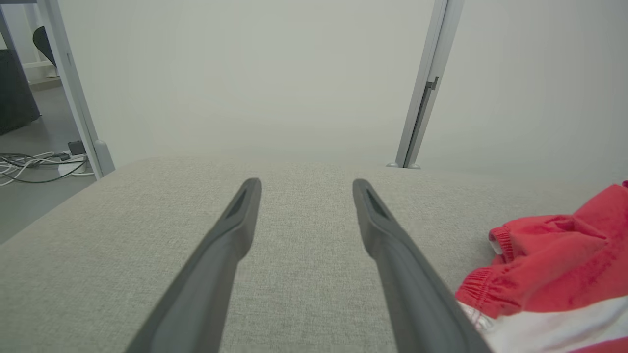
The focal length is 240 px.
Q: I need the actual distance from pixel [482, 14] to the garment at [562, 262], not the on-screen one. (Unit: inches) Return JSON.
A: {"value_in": 25.7}
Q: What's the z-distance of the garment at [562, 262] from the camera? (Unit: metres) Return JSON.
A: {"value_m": 0.162}
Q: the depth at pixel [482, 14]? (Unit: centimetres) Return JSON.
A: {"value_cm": 57.7}
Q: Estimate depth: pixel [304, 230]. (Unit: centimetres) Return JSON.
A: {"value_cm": 28.1}
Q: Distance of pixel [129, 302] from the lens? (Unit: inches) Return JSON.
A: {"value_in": 7.7}
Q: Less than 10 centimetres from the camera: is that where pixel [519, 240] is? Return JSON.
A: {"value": false}
